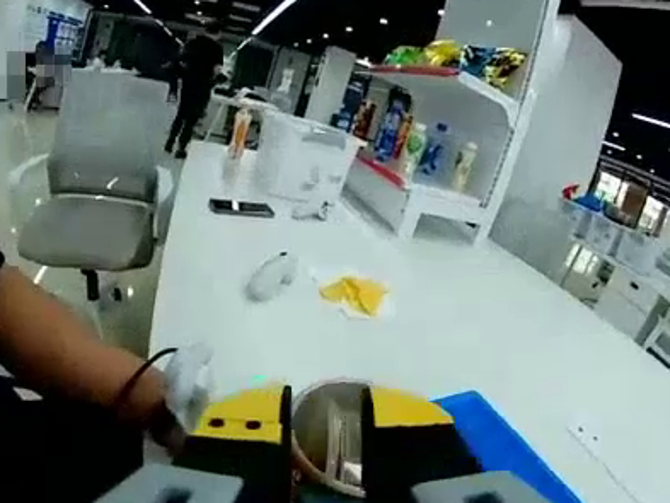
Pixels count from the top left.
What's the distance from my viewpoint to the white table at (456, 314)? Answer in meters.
0.725 meters
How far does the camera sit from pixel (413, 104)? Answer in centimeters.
149.3 centimeters
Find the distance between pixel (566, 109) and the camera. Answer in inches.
94.9 inches
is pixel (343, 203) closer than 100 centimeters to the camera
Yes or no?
no
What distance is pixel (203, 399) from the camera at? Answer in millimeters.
217 millimeters
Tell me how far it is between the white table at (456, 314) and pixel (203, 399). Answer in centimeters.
61.3 centimeters
